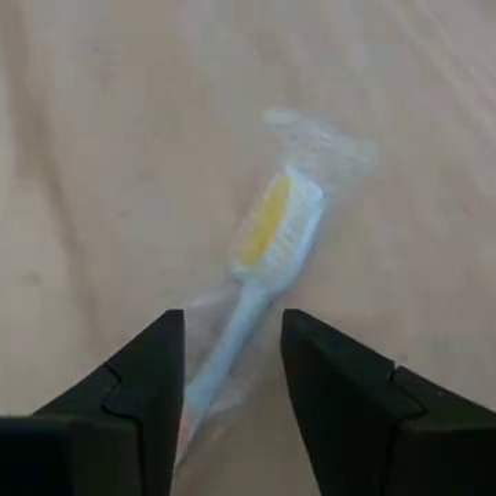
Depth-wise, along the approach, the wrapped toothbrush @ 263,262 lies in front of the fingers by 1.9 cm.
